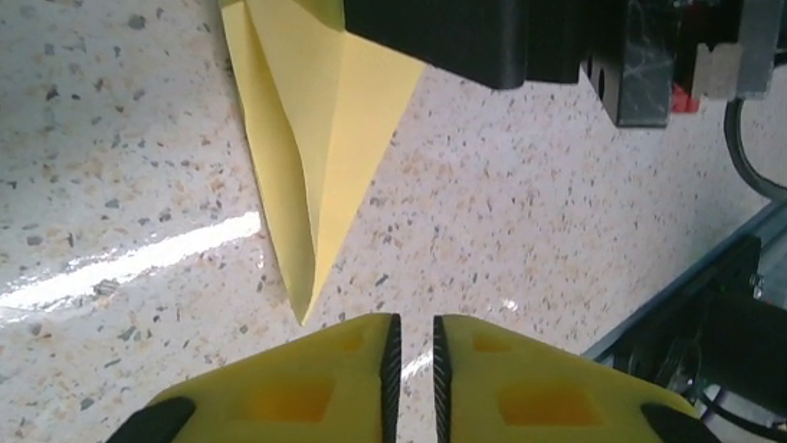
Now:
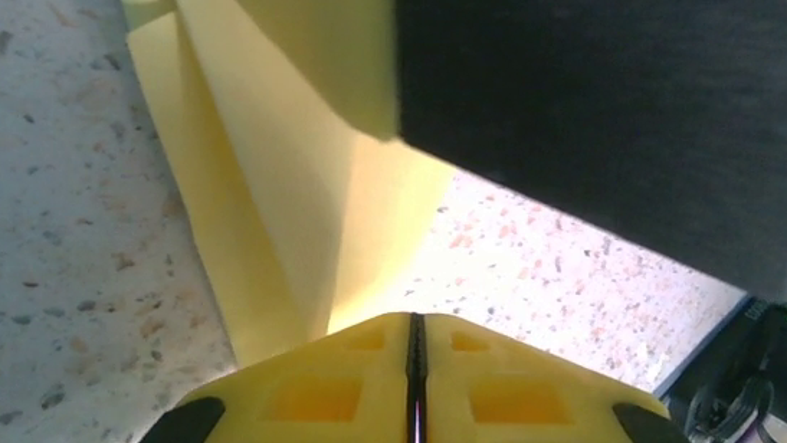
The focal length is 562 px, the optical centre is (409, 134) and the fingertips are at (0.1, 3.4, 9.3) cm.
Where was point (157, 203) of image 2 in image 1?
[224, 108]
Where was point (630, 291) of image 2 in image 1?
[558, 242]
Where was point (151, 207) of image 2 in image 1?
[221, 110]
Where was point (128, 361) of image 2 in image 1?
[204, 203]
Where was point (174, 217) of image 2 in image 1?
[233, 119]
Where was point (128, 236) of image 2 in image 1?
[208, 126]
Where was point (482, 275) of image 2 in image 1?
[428, 198]
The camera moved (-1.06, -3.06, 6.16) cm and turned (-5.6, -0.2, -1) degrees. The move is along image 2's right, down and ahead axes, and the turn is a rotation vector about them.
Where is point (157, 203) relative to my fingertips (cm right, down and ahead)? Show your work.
Same point in image 1: (224, 108)
Lens distortion: small
Corrected for the turn = (224, 108) rotated by (5.6, 0.2, 1) degrees = (225, 49)
Parallax in y = 49 - 203 = -154 px
Pixels from centre = 49 - 134 = -85 px
Depth = (focal length * move down - pixels from centre * move ahead) / parallax = (562 * (-3.06) - (-85) * 6.16) / (-154) = (-1719.72 - (-523.6)) / (-154) = -1196.12 / (-154) = 7.8 cm
Right of the camera = (x - centre x) * depth / focal length = (157 - 409) * 7.8 / 562 = -3.5 cm
Down from the camera = (y - centre y) * depth / focal length = (203 - 134) * 7.8 / 562 = 1.0 cm
Offset = (right, down, depth) - fingertips = (-3.5, 1.0, 7.8) - (0.1, 3.4, 9.3) = (-3.6, -2.4, -1.5) cm
Is that point where the fingertips would close? no
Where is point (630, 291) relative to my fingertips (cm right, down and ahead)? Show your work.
Same point in image 1: (558, 242)
Lens distortion: small
Corrected for the turn = (558, 242) rotated by (5.6, 0.2, 1) degrees = (557, 189)
Parallax in y = 189 - 291 = -102 px
Pixels from centre = 189 - 134 = 55 px
Depth = (focal length * move down - pixels from centre * move ahead) / parallax = (562 * (-3.06) - 55 * 6.16) / (-102) = (-1719.72 - 338.8) / (-102) = -2058.52 / (-102) = 20.2 cm
Right of the camera = (x - centre x) * depth / focal length = (630 - 409) * 20.2 / 562 = 7.9 cm
Down from the camera = (y - centre y) * depth / focal length = (291 - 134) * 20.2 / 562 = 5.6 cm
Offset = (right, down, depth) - fingertips = (7.9, 5.6, 20.2) - (0.1, 3.4, 9.3) = (7.8, 2.2, 10.9) cm
Is that point where the fingertips would close? no
